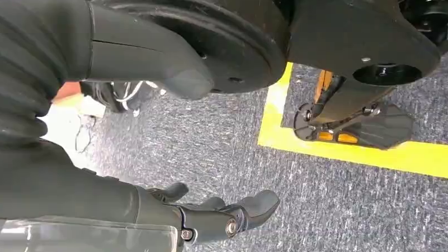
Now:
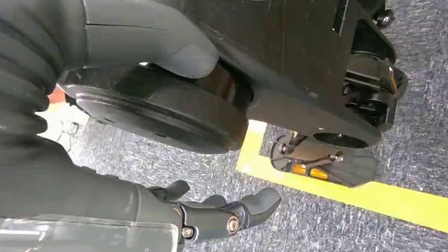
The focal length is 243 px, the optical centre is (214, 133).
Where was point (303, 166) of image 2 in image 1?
[330, 132]
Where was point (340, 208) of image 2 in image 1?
[373, 172]
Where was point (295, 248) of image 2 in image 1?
[326, 218]
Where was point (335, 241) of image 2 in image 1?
[370, 206]
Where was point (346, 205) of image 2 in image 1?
[380, 169]
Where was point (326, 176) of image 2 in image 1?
[356, 140]
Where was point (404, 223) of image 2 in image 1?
[447, 182]
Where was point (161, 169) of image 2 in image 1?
[181, 152]
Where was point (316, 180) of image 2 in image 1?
[345, 145]
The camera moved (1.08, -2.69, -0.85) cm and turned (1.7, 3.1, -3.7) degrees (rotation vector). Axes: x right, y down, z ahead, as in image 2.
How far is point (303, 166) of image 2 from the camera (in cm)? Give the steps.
Match in image 1: (330, 132)
Lens distortion: small
Without the rotation = (330, 132) rotated by (-1.7, -3.1, 3.7) degrees = (314, 146)
Disparity in y = 146 - 166 = -20 px
Pixels from centre = 146 - 133 = 13 px
Depth = (focal length × move down - pixels from centre × move ahead) / disparity = (243 × (-2.69) - 13 × (-0.85)) / (-20) = (-653.67 - (-11.05)) / (-20) = -642.62 / (-20) = 32.1 cm
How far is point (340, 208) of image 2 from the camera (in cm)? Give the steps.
Match in image 1: (373, 172)
Lens distortion: small
Without the rotation = (373, 172) rotated by (-1.7, -3.1, 3.7) degrees = (353, 188)
Disparity in y = 188 - 208 = -20 px
Pixels from centre = 188 - 133 = 55 px
Depth = (focal length × move down - pixels from centre × move ahead) / disparity = (243 × (-2.69) - 55 × (-0.85)) / (-20) = (-653.67 - (-46.75)) / (-20) = -606.92 / (-20) = 30.3 cm
